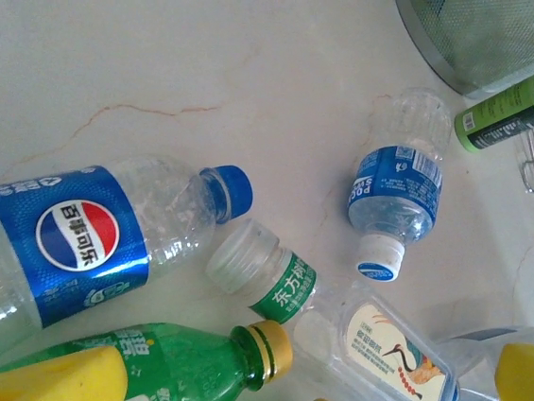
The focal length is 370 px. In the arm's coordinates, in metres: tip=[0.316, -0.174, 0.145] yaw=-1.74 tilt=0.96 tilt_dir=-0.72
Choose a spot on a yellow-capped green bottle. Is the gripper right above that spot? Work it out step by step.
Yellow-capped green bottle: at (189, 369)
Going straight down, the gripper lands at: (201, 361)
Gap right in the image ≈ -0.005 m
Gap up in the image ≈ -0.003 m
Image right, in the arm's axes = (cos(yaw), sin(yaw)) = (cos(-1.74), sin(-1.74)) = (-0.168, -0.986)
Image up, in the arm's axes = (-sin(yaw), cos(yaw)) = (0.986, -0.168)
Move = gap right × image right + gap up × image up = -0.005 × (-0.168, -0.986) + (-0.003) × (0.986, -0.168) = (-0.002, 0.005) m
New position = tip + move = (0.316, -0.174) + (-0.002, 0.005) = (0.314, -0.169) m
Length of the move = √((-0.002)² + 0.005²) = 0.005 m
Lined up (within 0.02 m)? 0.005 < 0.02, so yes
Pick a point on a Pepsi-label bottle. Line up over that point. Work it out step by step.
Pepsi-label bottle: at (86, 237)
Going straight down, the gripper lands at: (201, 361)
Gap right in the image ≈ -0.048 m
Gap up in the image ≈ 0.044 m
Image right, in the arm's axes = (cos(yaw), sin(yaw)) = (cos(-1.74), sin(-1.74)) = (-0.168, -0.986)
Image up, in the arm's axes = (-sin(yaw), cos(yaw)) = (0.986, -0.168)
Move = gap right × image right + gap up × image up = -0.048 × (-0.168, -0.986) + 0.044 × (0.986, -0.168) = (0.051, 0.040) m
New position = tip + move = (0.316, -0.174) + (0.051, 0.040) = (0.367, -0.134) m
Length of the move = √(0.051² + 0.040²) = 0.065 m
Lined up already (within 0.02 m)? 0.065 ≥ 0.02, so no
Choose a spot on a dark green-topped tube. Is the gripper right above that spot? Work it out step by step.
Dark green-topped tube: at (515, 109)
Going straight down, the gripper lands at: (201, 361)
Gap right in the image ≈ 0.298 m
Gap up in the image ≈ 0.232 m
Image right, in the arm's axes = (cos(yaw), sin(yaw)) = (cos(-1.74), sin(-1.74)) = (-0.168, -0.986)
Image up, in the arm's axes = (-sin(yaw), cos(yaw)) = (0.986, -0.168)
Move = gap right × image right + gap up × image up = 0.298 × (-0.168, -0.986) + 0.232 × (0.986, -0.168) = (0.179, -0.333) m
New position = tip + move = (0.316, -0.174) + (0.179, -0.333) = (0.495, -0.507) m
Length of the move = √(0.179² + (-0.333)²) = 0.378 m
Lined up (within 0.02 m)? 0.378 ≥ 0.02, so no
